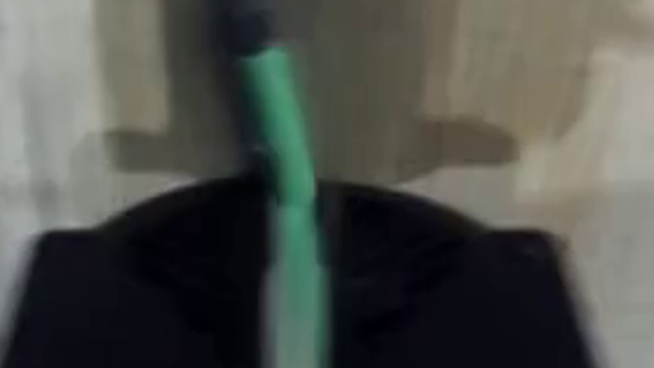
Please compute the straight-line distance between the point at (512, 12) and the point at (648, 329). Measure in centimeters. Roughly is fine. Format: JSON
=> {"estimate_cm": 11}
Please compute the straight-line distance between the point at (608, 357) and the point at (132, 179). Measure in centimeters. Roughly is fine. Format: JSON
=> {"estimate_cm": 14}
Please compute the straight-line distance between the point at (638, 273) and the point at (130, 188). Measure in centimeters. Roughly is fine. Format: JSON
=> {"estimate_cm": 13}
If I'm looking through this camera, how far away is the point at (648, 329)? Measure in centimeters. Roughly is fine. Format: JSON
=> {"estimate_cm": 24}
